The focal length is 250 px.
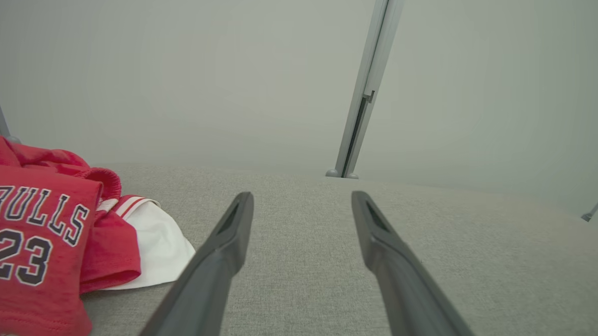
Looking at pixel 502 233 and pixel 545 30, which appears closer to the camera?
pixel 502 233

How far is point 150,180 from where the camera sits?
1.283 ft

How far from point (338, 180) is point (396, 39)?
0.439 m

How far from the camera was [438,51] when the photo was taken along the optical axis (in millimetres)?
660

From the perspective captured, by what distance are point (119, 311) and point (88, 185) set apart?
107 millimetres

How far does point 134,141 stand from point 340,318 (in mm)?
775

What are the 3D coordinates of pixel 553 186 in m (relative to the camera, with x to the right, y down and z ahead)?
(0.959, 0.069, 0.855)

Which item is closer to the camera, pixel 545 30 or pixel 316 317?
pixel 316 317

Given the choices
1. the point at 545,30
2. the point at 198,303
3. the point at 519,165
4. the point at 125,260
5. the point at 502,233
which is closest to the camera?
the point at 198,303

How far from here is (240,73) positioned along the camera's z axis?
26.72 inches

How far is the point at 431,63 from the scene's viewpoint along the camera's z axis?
2.211ft

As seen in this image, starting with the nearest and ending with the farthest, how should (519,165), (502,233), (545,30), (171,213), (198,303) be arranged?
(198,303), (171,213), (502,233), (545,30), (519,165)

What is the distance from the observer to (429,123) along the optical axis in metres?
0.747

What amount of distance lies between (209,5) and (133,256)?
2.017 ft

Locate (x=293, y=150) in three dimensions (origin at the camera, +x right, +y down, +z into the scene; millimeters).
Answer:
(-14, -55, 784)

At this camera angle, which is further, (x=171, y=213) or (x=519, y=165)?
(x=519, y=165)

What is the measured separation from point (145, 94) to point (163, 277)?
62.3 cm

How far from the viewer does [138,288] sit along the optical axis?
0.215 meters

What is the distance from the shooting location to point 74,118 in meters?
0.702

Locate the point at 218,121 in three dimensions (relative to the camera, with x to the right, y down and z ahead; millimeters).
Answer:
(-231, -133, 733)

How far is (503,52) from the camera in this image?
0.660 m

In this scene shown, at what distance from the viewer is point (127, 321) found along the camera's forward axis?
0.620 ft

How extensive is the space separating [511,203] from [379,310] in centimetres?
48.7
